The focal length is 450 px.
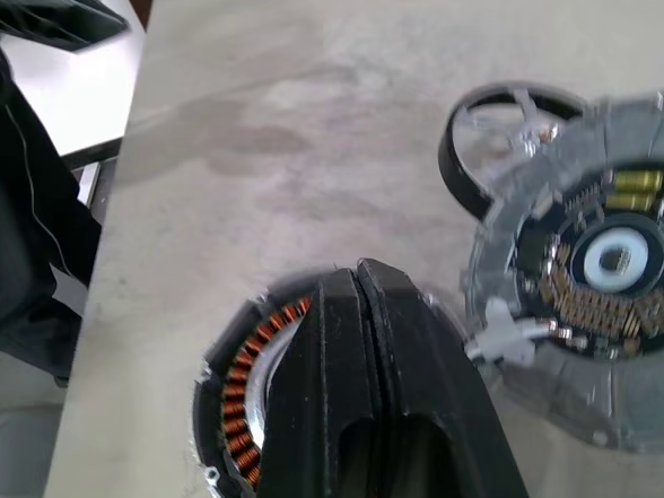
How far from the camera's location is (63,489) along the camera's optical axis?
0.17 meters

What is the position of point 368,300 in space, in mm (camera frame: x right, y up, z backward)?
(6, -9, -79)

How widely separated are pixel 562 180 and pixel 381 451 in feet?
0.35

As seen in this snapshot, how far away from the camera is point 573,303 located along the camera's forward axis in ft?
0.40

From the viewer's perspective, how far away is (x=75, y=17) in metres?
0.16

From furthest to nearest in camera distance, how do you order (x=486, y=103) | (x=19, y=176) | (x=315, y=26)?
(x=19, y=176), (x=315, y=26), (x=486, y=103)

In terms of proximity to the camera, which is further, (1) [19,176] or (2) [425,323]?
(1) [19,176]

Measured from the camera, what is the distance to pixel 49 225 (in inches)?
29.42

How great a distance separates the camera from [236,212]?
0.813 feet

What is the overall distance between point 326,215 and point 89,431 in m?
0.14

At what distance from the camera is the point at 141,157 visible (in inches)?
12.30

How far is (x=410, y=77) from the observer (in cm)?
29.0

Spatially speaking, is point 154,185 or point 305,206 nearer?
point 305,206

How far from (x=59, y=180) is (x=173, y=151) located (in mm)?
617

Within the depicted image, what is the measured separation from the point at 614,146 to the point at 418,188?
10.6 cm

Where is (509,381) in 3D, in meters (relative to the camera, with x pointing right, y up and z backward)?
(0.049, -0.036, -0.123)

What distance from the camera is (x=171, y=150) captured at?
0.31 m

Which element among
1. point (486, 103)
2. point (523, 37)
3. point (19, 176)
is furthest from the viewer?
point (19, 176)

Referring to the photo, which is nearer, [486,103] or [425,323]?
[425,323]

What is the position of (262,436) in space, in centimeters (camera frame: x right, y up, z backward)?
(-2.2, -6.0, -14.2)

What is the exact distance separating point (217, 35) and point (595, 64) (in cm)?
32.8

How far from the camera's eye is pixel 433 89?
0.901 feet

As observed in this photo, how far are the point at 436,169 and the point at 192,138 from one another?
0.18 metres
